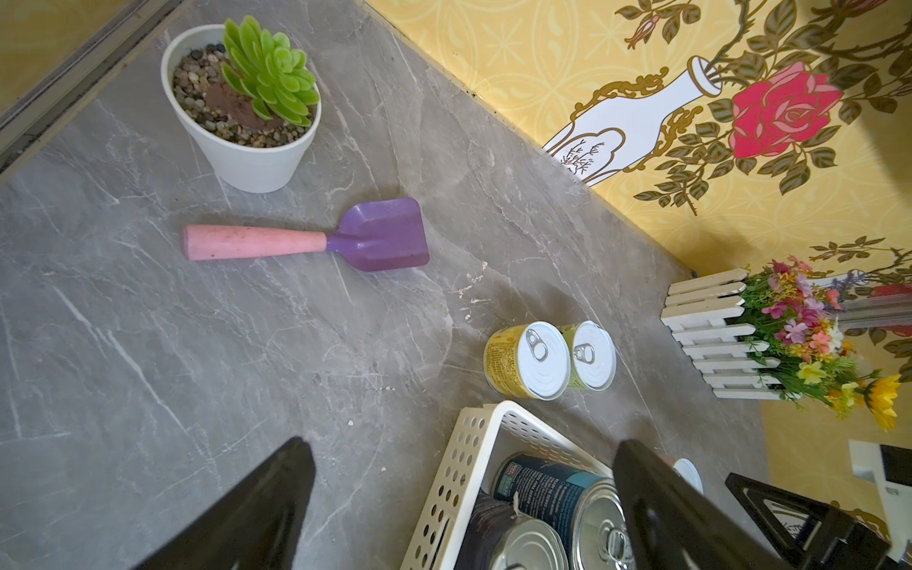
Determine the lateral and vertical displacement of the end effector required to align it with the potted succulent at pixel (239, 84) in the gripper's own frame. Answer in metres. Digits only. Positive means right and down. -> (-0.138, -0.099)
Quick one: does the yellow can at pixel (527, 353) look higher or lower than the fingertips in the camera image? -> higher
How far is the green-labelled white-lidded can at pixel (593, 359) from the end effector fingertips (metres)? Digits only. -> 0.324
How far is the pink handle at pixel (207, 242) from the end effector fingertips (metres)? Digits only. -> 0.245
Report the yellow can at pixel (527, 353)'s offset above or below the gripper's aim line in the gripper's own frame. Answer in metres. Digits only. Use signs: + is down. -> 0.125
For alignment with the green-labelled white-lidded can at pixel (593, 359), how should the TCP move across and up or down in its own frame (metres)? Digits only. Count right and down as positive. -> (0.160, 0.163)
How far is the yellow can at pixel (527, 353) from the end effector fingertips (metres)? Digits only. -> 0.243
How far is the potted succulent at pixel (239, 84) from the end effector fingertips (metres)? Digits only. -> 0.238
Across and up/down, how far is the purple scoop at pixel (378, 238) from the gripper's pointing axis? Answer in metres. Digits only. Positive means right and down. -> (-0.082, 0.027)
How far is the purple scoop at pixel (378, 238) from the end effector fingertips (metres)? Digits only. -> 0.259
